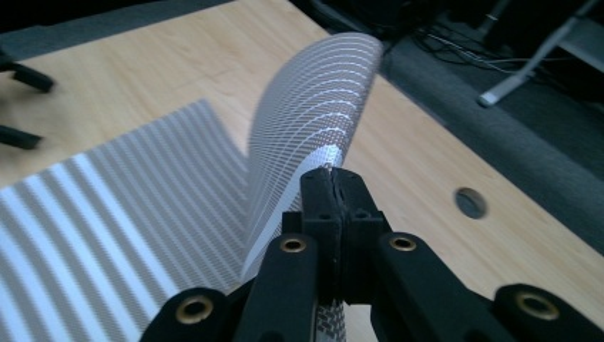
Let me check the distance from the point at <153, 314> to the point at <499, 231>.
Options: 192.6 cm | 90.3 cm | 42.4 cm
42.4 cm
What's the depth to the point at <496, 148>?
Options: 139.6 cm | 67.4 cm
139.6 cm
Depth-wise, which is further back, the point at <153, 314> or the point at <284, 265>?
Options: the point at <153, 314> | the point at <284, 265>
the point at <153, 314>
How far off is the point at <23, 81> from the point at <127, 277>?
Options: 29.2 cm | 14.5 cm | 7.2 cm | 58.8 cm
29.2 cm
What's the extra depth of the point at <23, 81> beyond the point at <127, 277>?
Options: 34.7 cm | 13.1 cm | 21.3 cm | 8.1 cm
8.1 cm
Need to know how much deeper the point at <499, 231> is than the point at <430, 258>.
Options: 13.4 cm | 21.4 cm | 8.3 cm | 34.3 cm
34.3 cm
